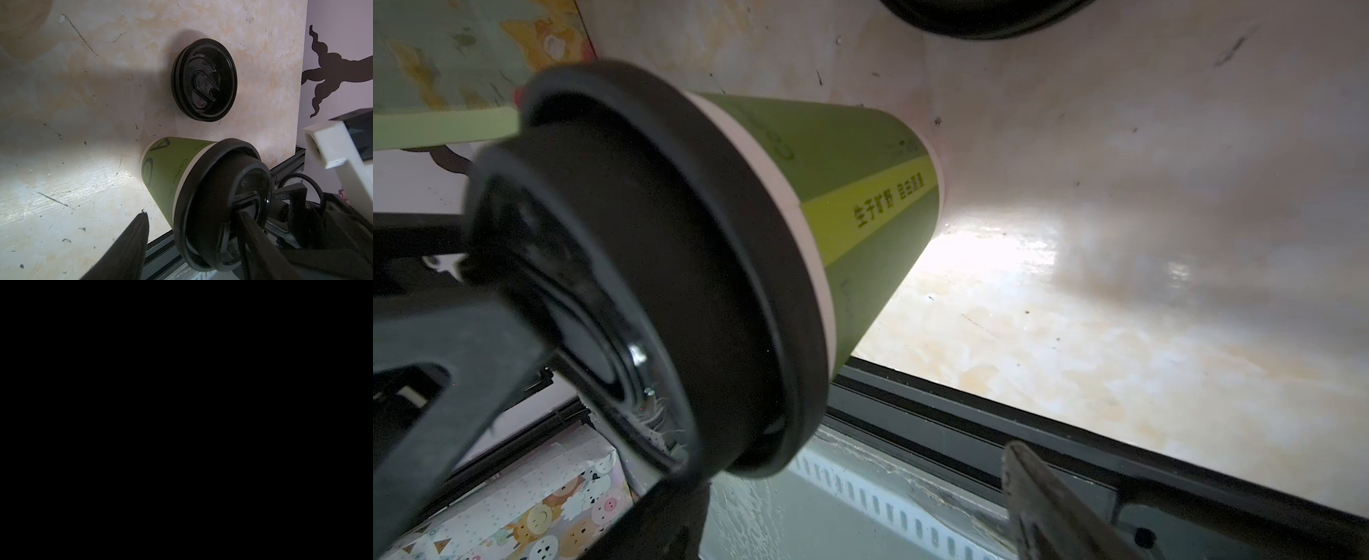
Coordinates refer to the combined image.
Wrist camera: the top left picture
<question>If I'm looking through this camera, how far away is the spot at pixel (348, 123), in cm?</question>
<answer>About 11 cm.</answer>
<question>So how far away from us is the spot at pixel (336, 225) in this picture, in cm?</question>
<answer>Estimated at 13 cm.</answer>
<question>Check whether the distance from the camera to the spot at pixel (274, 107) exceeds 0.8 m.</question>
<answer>No.</answer>
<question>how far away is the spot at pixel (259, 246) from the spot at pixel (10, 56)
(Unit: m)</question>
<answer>approx 0.19 m</answer>
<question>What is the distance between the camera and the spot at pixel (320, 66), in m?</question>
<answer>0.46 m, roughly.</answer>
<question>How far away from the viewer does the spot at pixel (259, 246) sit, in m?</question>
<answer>The depth is 0.07 m.</answer>
